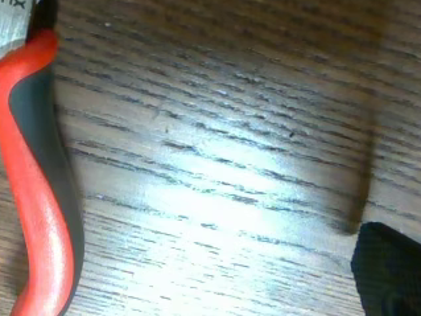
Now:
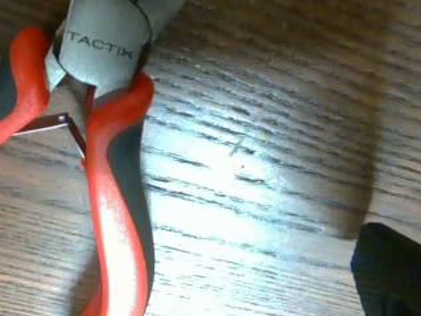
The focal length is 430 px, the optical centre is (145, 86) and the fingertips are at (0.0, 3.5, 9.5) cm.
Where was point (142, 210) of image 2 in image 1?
[63, 172]
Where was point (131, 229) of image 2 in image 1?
[48, 192]
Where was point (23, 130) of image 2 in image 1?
out of view
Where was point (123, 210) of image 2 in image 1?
[37, 171]
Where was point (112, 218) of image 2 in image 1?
[27, 180]
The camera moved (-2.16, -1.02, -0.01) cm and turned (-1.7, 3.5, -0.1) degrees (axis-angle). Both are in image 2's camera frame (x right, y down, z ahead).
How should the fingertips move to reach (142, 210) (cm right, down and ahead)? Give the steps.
Match in image 1: (63, 172)
Lens distortion: small
Without the rotation = (63, 172) rotated by (1.7, -3.5, 0.1) degrees = (36, 160)
Disparity in x = 36 - 142 = -106 px
Pixels from centre = 36 - 145 = -109 px
Depth = (focal length * move right - pixels from centre * move ahead) / disparity = (430 * (-2.16) - (-109) * (-0.01)) / (-106) = (-928.8 - 1.09) / (-106) = -929.89 / (-106) = 8.8 cm
Right of the camera = (x - centre x) * depth / focal length = (142 - 145) * 8.8 / 430 = -0.1 cm
Down from the camera = (y - centre y) * depth / focal length = (210 - 86) * 8.8 / 430 = 2.5 cm
From the fingertips = (right, down, depth) - fingertips = (-0.1, 2.5, 8.8) - (0.0, 3.5, 9.5) = (-0.1, -1.0, -0.7) cm
Between the fingers? maybe
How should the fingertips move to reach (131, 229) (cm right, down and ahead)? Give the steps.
Match in image 1: (48, 192)
Lens distortion: small
Without the rotation = (48, 192) rotated by (1.7, -3.5, 0.1) degrees = (21, 180)
Disparity in x = 21 - 131 = -110 px
Pixels from centre = 21 - 145 = -124 px
Depth = (focal length * move right - pixels from centre * move ahead) / disparity = (430 * (-2.16) - (-124) * (-0.01)) / (-110) = (-928.8 - 1.24) / (-110) = -930.04 / (-110) = 8.5 cm
Right of the camera = (x - centre x) * depth / focal length = (131 - 145) * 8.5 / 430 = -0.3 cm
Down from the camera = (y - centre y) * depth / focal length = (229 - 86) * 8.5 / 430 = 2.8 cm
From the fingertips = (right, down, depth) - fingertips = (-0.3, 2.8, 8.5) - (0.0, 3.5, 9.5) = (-0.3, -0.7, -1.0) cm
Between the fingers? maybe
